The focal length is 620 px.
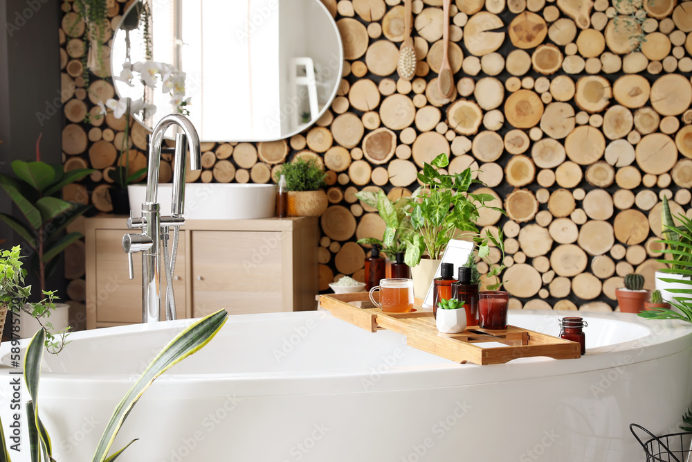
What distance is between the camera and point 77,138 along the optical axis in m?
3.20

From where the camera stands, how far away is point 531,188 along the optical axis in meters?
3.06

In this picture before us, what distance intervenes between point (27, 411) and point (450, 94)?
2.42 metres

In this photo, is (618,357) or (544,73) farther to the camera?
(544,73)

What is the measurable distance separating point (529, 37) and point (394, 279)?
1.76 m

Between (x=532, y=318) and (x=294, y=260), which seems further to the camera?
(x=294, y=260)

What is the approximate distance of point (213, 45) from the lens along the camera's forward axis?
10.6 feet

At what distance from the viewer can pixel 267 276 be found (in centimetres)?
272

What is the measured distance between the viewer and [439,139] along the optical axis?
122 inches

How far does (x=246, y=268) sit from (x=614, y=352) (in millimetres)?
1655

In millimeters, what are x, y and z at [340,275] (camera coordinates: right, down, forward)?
(-27, 233, 3258)

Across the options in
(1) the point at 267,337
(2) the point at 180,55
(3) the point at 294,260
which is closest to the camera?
(1) the point at 267,337

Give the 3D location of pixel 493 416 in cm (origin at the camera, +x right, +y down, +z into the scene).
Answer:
(33, 41, 138)

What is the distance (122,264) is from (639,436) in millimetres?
2198

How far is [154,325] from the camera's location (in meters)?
1.80

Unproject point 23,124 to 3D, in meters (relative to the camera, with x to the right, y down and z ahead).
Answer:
(-1.46, -0.48, 2.80)

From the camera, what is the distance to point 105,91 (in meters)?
3.26

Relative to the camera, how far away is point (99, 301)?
9.34ft

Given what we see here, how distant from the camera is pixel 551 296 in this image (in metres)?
3.09

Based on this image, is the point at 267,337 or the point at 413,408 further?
the point at 267,337

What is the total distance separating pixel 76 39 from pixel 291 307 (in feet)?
5.96

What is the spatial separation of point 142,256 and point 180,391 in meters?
0.55

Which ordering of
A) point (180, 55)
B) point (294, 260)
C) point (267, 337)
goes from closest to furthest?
point (267, 337) → point (294, 260) → point (180, 55)
